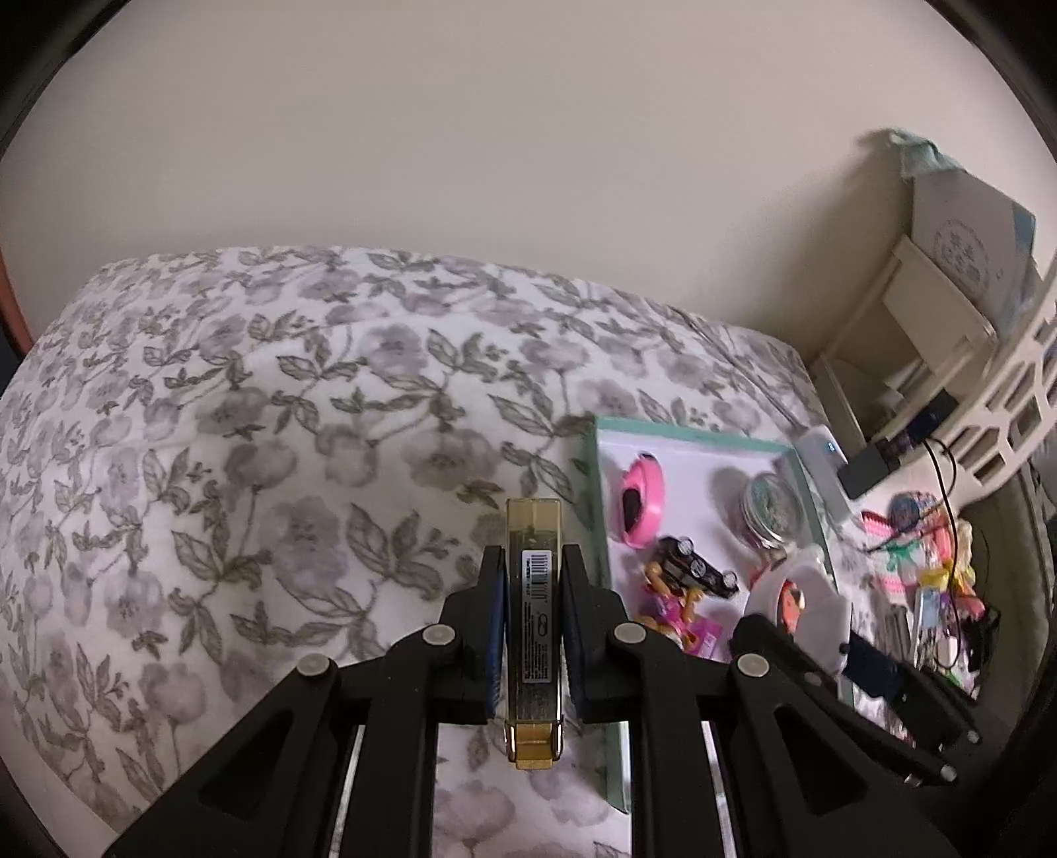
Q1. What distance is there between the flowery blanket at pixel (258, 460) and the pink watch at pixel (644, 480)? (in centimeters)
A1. roughly 29.7 centimeters

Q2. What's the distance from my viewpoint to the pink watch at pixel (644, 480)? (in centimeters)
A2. roughly 27.3 centimeters

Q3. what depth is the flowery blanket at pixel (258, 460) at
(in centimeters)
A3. roughly 27.6 centimeters

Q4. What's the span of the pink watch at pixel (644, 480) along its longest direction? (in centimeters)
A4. roughly 6.8 centimeters

